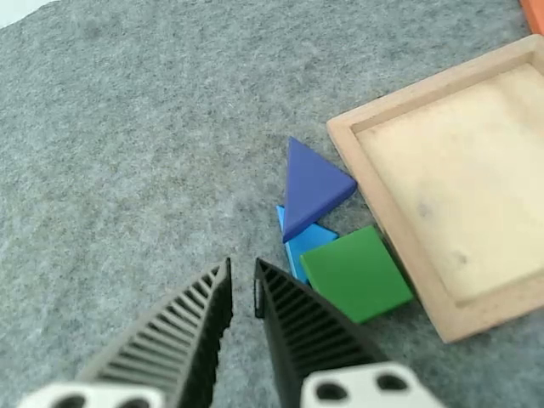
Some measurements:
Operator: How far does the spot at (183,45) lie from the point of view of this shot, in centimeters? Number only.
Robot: 29
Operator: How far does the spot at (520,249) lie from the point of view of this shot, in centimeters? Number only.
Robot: 16
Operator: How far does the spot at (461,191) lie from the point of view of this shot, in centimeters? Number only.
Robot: 18
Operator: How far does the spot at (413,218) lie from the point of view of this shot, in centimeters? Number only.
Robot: 18
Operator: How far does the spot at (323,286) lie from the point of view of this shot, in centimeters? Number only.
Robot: 16
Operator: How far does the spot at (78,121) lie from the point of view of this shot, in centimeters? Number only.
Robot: 27
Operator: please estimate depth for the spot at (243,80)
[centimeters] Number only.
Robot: 25
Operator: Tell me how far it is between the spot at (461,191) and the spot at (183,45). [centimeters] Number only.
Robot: 22
